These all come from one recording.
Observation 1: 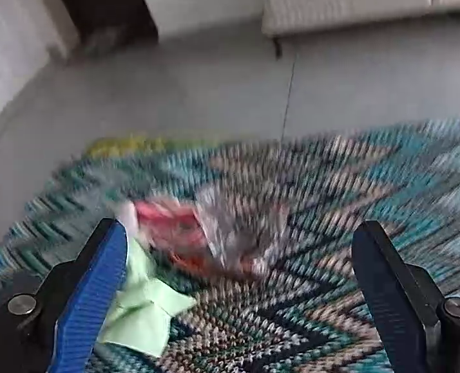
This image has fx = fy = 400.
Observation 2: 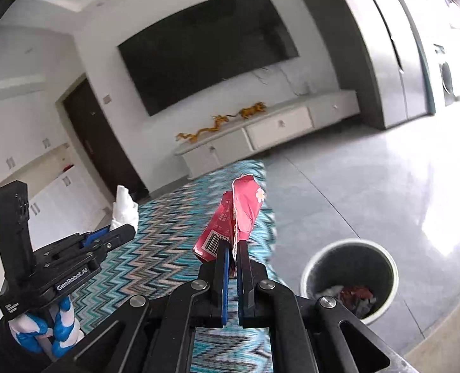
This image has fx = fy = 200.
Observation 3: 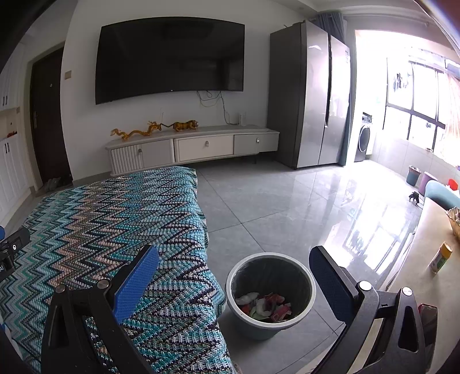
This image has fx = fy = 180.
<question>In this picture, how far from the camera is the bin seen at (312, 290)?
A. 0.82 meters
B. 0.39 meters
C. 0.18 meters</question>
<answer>B. 0.39 meters</answer>
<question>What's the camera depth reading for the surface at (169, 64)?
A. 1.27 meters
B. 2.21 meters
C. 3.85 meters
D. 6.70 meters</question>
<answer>A. 1.27 meters</answer>
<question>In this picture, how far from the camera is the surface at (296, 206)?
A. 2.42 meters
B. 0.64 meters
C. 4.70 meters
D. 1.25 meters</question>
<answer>D. 1.25 meters</answer>
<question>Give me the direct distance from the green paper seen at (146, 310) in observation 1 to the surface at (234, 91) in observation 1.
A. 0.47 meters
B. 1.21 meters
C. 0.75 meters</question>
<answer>B. 1.21 meters</answer>
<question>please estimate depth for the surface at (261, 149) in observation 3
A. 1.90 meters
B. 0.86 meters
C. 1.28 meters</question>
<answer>A. 1.90 meters</answer>
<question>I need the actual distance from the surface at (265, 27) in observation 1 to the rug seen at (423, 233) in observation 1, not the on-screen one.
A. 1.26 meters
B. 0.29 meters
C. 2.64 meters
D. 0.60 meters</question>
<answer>A. 1.26 meters</answer>
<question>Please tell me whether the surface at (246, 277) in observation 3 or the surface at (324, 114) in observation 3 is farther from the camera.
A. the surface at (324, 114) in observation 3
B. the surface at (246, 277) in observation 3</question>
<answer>A. the surface at (324, 114) in observation 3</answer>
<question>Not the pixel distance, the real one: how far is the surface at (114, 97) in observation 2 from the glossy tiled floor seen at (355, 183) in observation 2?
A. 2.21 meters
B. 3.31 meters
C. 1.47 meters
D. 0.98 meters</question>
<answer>A. 2.21 meters</answer>
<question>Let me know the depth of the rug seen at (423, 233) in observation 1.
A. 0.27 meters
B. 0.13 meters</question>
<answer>A. 0.27 meters</answer>
